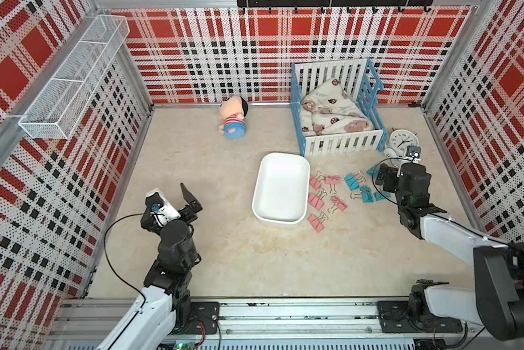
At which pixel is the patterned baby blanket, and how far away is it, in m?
(327, 110), 1.192 m
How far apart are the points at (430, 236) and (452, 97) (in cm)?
70.6
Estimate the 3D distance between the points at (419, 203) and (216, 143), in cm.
70.7
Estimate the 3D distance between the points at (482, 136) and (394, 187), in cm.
40.1
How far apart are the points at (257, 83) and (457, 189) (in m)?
0.830
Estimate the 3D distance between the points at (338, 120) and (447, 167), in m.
0.427
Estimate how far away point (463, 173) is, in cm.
105.9
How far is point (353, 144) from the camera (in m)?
1.049
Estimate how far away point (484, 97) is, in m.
0.945
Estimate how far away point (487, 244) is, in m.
0.484
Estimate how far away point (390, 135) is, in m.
1.063
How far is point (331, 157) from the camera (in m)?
1.081
